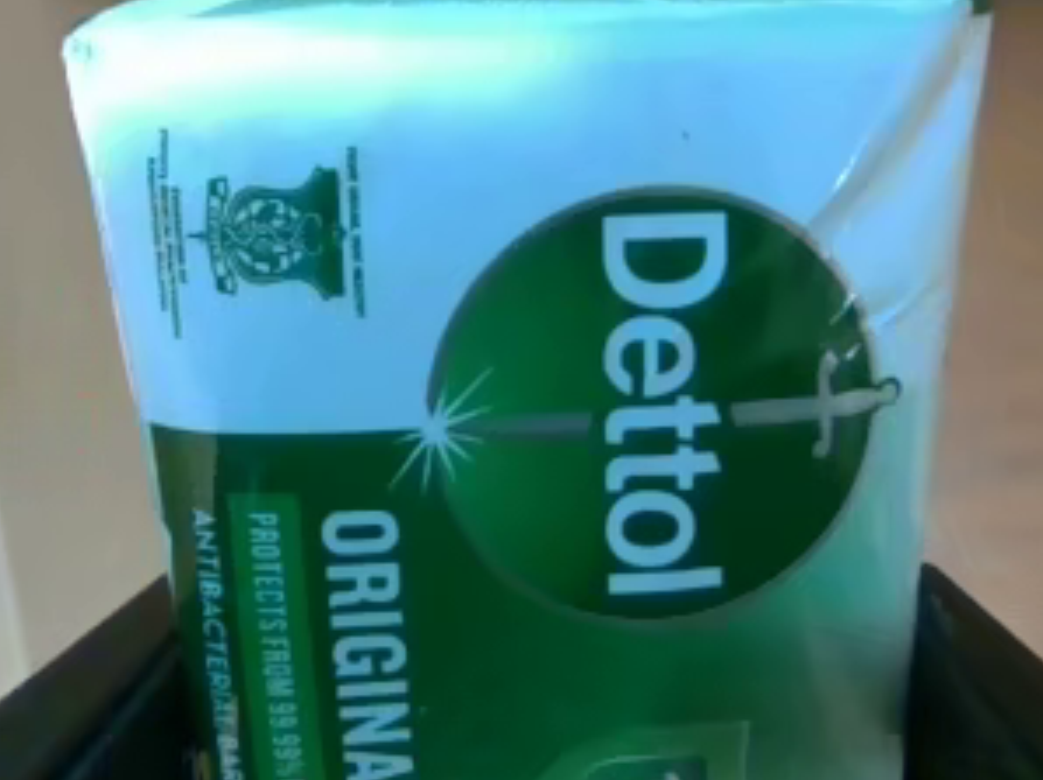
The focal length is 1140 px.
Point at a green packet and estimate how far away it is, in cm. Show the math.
Position in the image: (526, 169)
Endpoints: (134, 388), (936, 388)
Apparent size = 936 - 134 = 802 px
Actual size ≈ 4.7 cm
Depth = focal length × actual size / apparent size = 1140 × 4.7 / 802 = 6.7 cm
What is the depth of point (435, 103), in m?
0.06
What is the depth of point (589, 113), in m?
0.06
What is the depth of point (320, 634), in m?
0.07
